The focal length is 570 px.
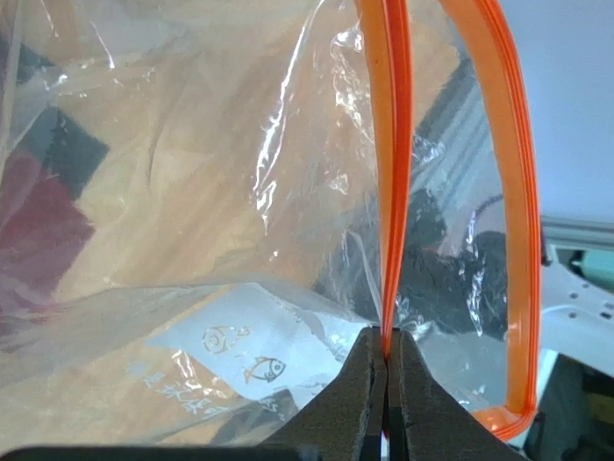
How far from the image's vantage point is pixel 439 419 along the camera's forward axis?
83mm

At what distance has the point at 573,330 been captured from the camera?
0.437 m

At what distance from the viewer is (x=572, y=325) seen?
0.437 metres

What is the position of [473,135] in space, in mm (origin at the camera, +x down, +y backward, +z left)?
(-109, -644, -192)

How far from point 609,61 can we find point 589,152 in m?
0.130

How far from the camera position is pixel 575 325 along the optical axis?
17.15 inches

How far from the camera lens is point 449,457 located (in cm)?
6.9

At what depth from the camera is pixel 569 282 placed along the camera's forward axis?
0.461 m

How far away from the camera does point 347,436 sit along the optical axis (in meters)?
0.077

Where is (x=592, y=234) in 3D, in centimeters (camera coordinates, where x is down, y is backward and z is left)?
(0.5, -76.4, -40.7)

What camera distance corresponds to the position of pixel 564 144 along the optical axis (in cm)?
72.0

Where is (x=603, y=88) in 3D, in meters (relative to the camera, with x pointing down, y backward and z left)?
(-0.169, -0.638, -0.348)

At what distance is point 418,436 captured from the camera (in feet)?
0.251

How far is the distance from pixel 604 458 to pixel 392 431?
127.18 inches
